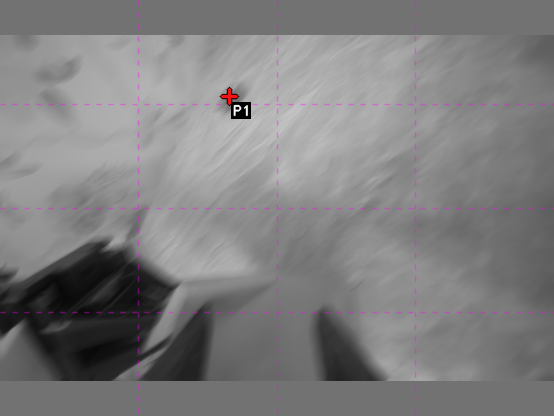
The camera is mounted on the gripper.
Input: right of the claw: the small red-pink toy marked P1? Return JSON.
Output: {"estimate": false}
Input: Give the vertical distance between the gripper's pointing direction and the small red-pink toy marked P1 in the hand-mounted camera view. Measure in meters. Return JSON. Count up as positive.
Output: {"up_m": 0.100}
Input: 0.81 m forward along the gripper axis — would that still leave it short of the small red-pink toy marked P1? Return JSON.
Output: {"estimate": false}
